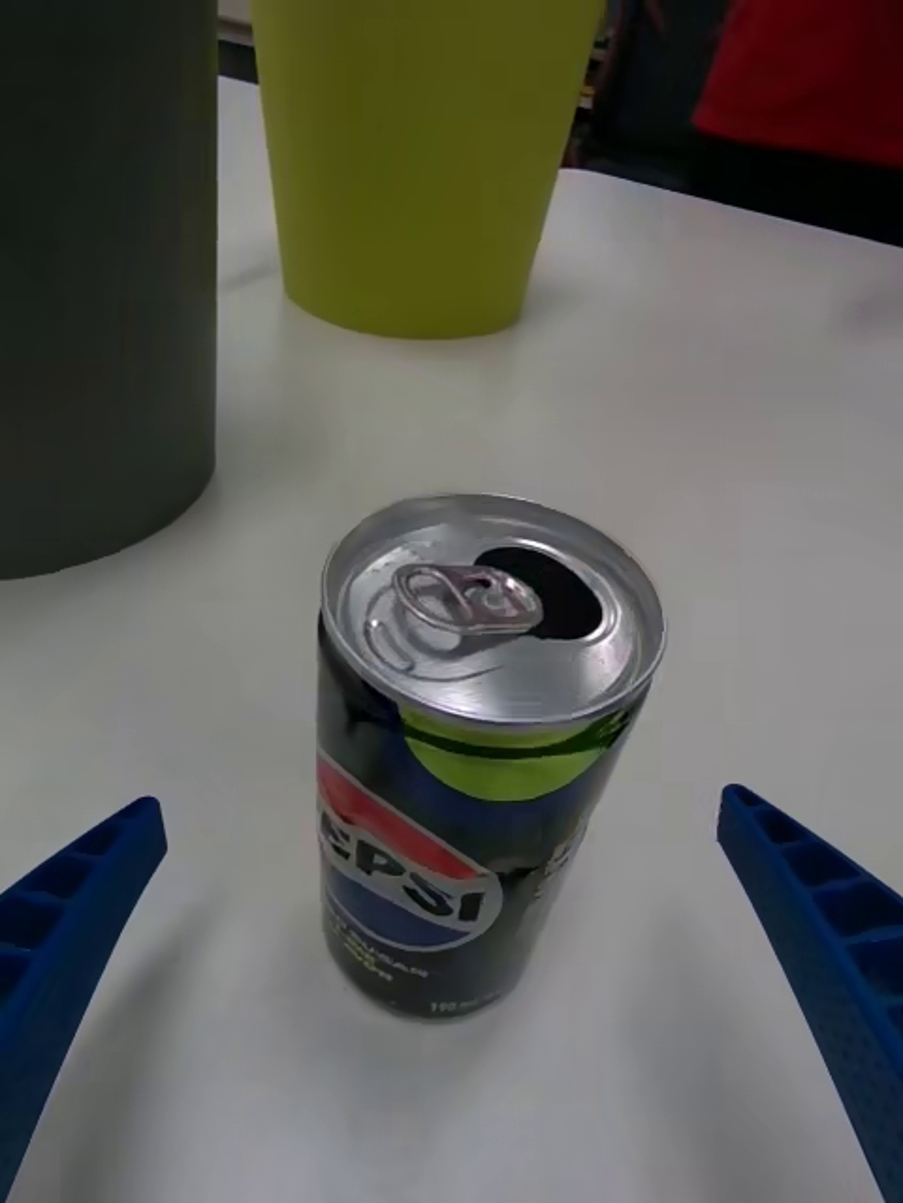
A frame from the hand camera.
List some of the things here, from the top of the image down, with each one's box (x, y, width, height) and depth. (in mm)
yellow-green bin: [252, 0, 350, 338]; 360 mm
dark gray bin: [0, 0, 216, 577]; 187 mm
black pepsi can: [318, 494, 346, 525]; 103 mm

